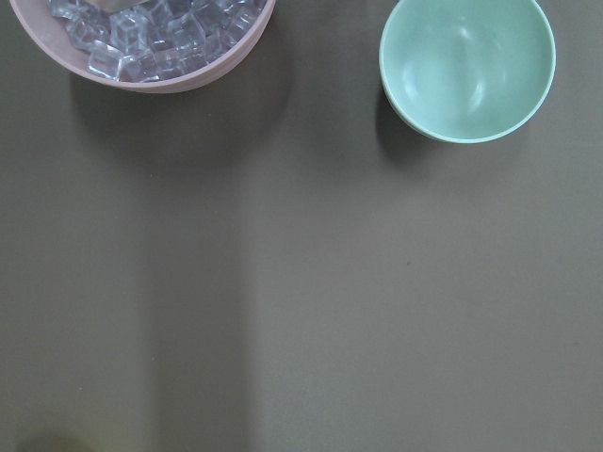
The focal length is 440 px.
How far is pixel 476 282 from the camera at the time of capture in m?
0.39

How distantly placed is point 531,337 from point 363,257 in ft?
0.54

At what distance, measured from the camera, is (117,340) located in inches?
15.44

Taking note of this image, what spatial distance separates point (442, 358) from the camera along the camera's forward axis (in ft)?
1.26

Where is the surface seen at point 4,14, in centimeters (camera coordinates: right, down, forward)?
(-27.4, -19.3, 39.7)

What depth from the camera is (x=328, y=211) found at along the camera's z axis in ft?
1.27

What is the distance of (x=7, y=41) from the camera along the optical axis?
397 mm

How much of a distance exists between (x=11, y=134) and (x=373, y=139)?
0.33m

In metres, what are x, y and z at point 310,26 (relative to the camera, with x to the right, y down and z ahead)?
(0.007, -0.177, 0.390)

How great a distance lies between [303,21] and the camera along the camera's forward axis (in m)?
0.39

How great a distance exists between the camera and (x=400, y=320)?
38.6cm

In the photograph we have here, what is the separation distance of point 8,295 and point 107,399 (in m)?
0.13

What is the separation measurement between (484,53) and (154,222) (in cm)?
32.6

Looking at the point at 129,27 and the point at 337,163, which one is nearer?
the point at 129,27

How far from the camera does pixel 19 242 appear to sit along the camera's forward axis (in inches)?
15.55

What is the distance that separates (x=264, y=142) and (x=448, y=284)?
0.680 ft

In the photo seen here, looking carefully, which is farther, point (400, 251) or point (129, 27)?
point (400, 251)

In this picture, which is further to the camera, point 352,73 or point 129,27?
point 352,73

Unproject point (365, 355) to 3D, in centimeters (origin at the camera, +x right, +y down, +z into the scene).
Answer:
(5.5, 11.6, 38.7)

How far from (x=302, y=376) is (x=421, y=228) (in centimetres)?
16.9

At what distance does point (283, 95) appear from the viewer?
391mm
